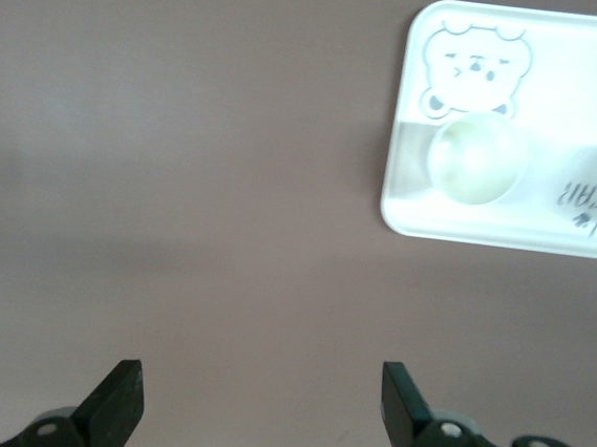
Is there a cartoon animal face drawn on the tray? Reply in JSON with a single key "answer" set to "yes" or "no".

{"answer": "yes"}

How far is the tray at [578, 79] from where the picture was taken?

It's 39.2 cm away.

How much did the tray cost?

Can't tell from the photo.

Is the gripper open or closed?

It's open.

